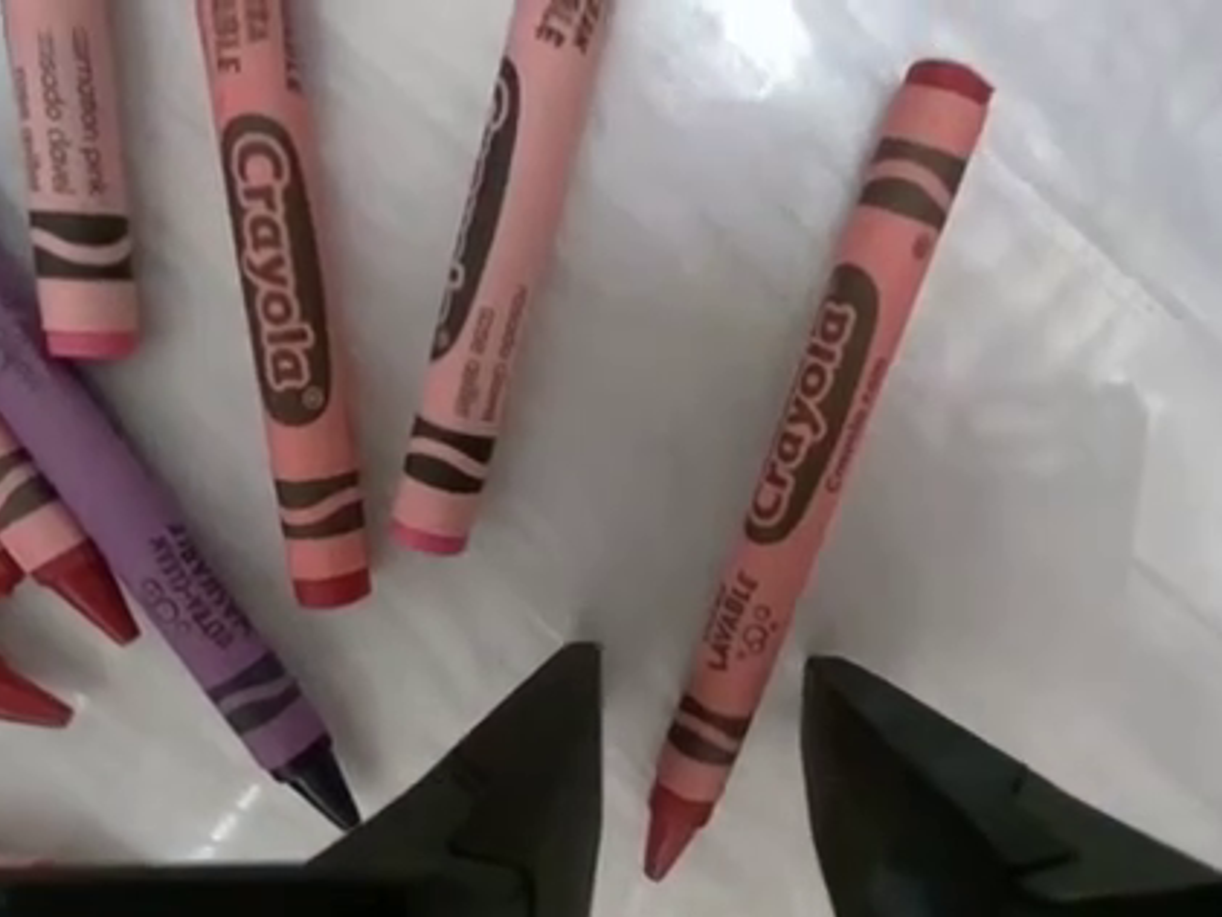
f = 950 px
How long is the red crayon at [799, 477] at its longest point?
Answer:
91 millimeters
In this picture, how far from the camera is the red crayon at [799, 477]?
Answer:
96 millimeters
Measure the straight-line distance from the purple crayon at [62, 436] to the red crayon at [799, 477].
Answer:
76 millimeters
